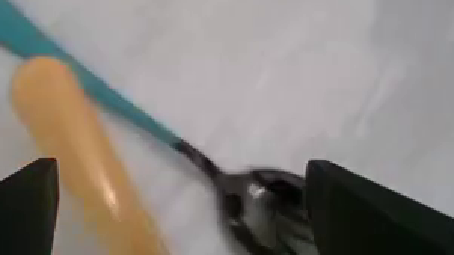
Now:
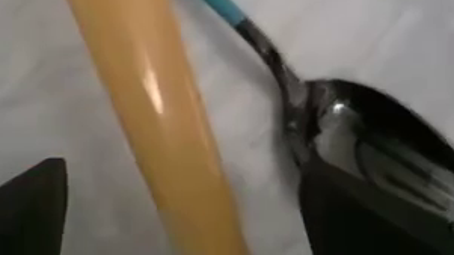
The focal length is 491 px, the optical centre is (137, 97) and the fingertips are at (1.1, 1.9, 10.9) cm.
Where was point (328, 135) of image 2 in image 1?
[252, 213]
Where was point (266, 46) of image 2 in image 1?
[199, 156]
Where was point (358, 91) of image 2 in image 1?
[269, 177]
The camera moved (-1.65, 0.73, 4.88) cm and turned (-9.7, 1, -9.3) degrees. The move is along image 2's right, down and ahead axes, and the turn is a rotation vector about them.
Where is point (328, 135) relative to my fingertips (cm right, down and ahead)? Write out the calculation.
Same point in image 1: (252, 213)
Lens distortion: small
Without the rotation = (252, 213) rotated by (9.7, -1, 9.3) degrees = (227, 144)
Shift in x = 227 − 328 = -101 px
Pixels from centre = 227 − 137 = 90 px
Depth = (focal length × move right − pixels from centre × move ahead) ÷ shift = (491 × (-1.65) − 90 × 4.88) ÷ (-101) = (-810.15 − 439.2) ÷ (-101) = -1249.35 ÷ (-101) = 12.4 cm
Right of the camera = (x − centre x) × depth ÷ focal length = (328 − 137) × 12.4 ÷ 491 = 4.8 cm
Down from the camera = (y − centre y) × depth ÷ focal length = (135 − 97) × 12.4 ÷ 491 = 1.0 cm
From the fingertips = (right, down, depth) − fingertips = (4.8, 1.0, 12.4) − (1.1, 1.9, 10.9) = (3.7, -0.9, 1.5) cm
Between the fingers? no
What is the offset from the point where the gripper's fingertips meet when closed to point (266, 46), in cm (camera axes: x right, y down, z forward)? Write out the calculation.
Same point in image 1: (199, 156)
Lens distortion: small
Without the rotation = (199, 156) rotated by (9.7, -1, 9.3) degrees = (186, 81)
Shift in x = 186 − 266 = -80 px
Pixels from centre = 186 − 137 = 49 px
Depth = (focal length × move right − pixels from centre × move ahead) ÷ shift = (491 × (-1.65) − 49 × 4.88) ÷ (-80) = (-810.15 − 239.12) ÷ (-80) = -1049.27 ÷ (-80) = 13.1 cm
Right of the camera = (x − centre x) × depth ÷ focal length = (266 − 137) × 13.1 ÷ 491 = 3.4 cm
Down from the camera = (y − centre y) × depth ÷ focal length = (46 − 97) × 13.1 ÷ 491 = -1.4 cm
From the fingertips = (right, down, depth) − fingertips = (3.4, -1.4, 13.1) − (1.1, 1.9, 10.9) = (2.3, -3.3, 2.2) cm
Between the fingers? no
